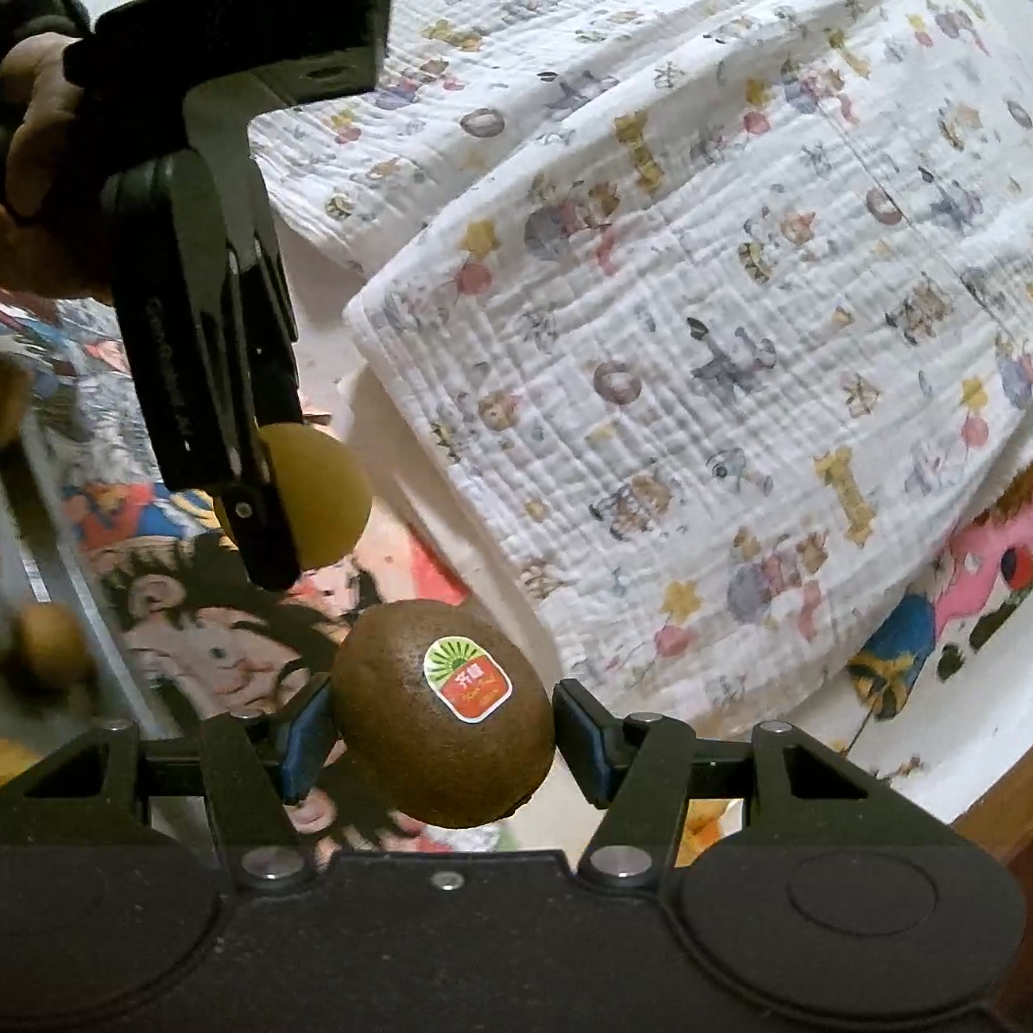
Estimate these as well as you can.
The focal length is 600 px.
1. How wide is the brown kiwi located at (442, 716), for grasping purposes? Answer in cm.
approx. 4.6 cm
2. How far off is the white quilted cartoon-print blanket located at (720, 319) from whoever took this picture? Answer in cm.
approx. 38.8 cm
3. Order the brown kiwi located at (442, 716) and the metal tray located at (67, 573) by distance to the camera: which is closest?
the brown kiwi
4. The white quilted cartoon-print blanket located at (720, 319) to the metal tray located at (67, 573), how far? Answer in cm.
approx. 43.9 cm
